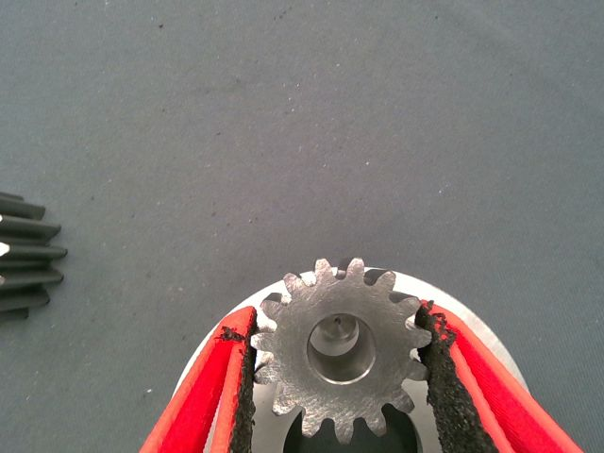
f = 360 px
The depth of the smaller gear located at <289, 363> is 7.9 cm.
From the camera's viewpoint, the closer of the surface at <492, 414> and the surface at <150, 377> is the surface at <492, 414>.
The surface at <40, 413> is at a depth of 13.5 cm.
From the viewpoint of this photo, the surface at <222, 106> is 14.7 cm away.
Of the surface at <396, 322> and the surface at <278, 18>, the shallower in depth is the surface at <396, 322>.
